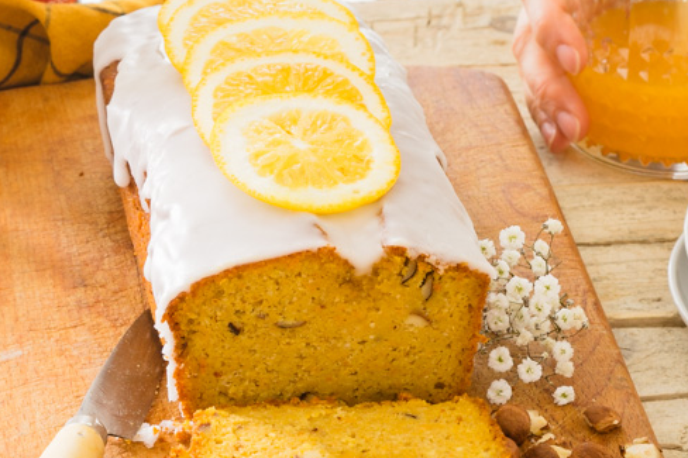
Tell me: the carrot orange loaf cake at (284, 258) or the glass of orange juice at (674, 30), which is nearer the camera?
The carrot orange loaf cake.
